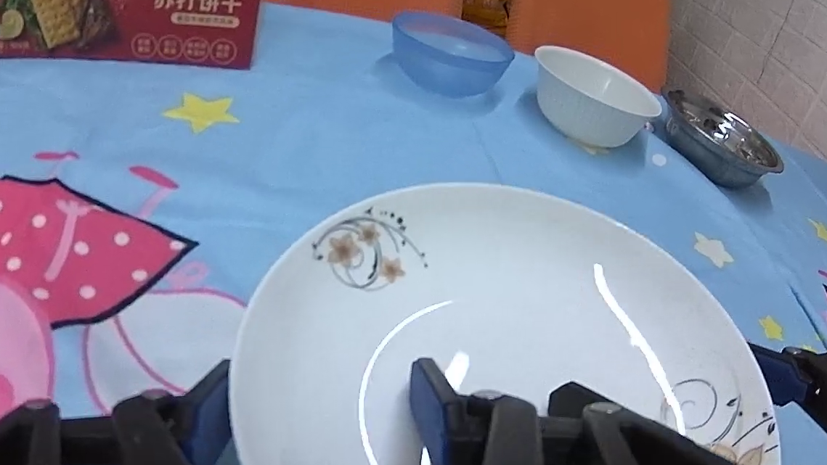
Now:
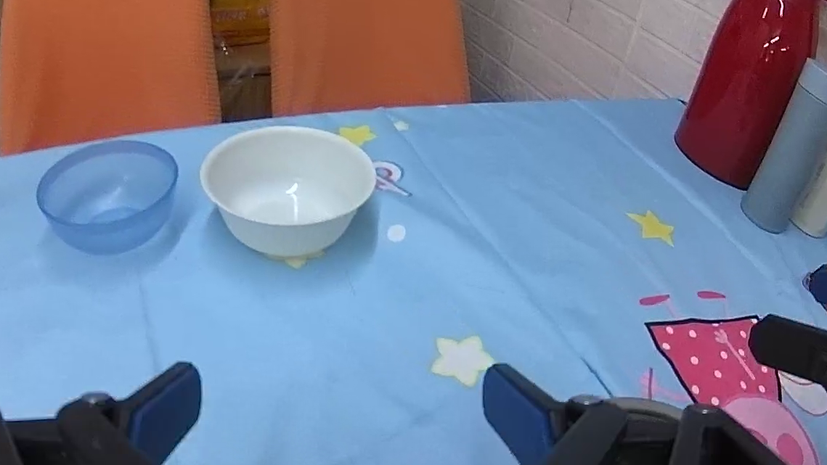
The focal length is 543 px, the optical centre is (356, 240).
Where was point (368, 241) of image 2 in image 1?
[639, 158]
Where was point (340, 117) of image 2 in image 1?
hidden
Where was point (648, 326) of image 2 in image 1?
[825, 287]
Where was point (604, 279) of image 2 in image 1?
[796, 248]
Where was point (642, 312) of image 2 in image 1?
[821, 278]
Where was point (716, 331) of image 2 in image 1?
out of view
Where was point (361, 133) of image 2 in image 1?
hidden
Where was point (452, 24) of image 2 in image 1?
[660, 58]
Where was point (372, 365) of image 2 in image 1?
[656, 229]
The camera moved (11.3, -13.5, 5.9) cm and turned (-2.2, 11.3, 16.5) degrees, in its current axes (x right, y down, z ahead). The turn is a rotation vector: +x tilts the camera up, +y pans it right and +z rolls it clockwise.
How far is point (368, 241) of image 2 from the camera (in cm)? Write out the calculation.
In image 1: (639, 158)
Lens distortion: too large to triangulate
Depth by eye ≈ 37.0 cm
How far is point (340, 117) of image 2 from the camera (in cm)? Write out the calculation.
In image 1: hidden, so can't triangulate
Depth by eye ≈ 50.1 cm
